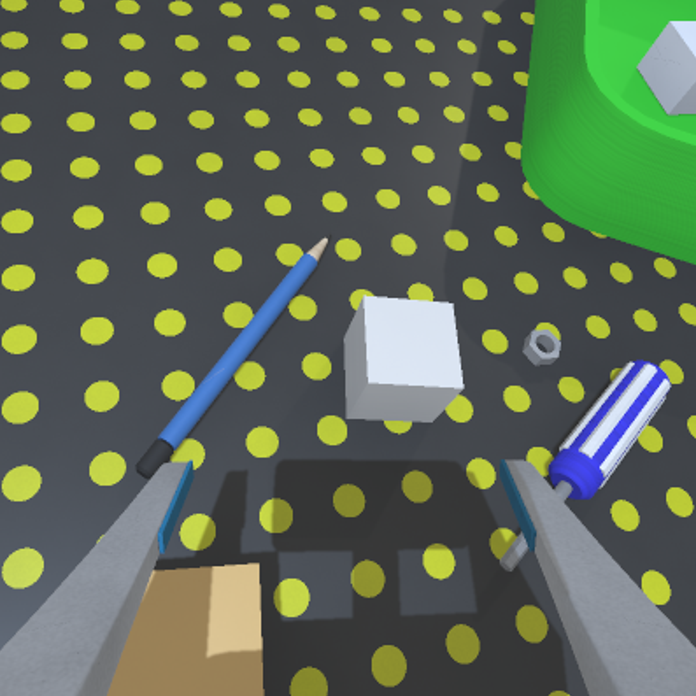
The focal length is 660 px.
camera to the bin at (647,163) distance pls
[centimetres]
27.3 cm

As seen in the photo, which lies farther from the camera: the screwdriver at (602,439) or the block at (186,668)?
the screwdriver

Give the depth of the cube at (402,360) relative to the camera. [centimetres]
22.2 cm

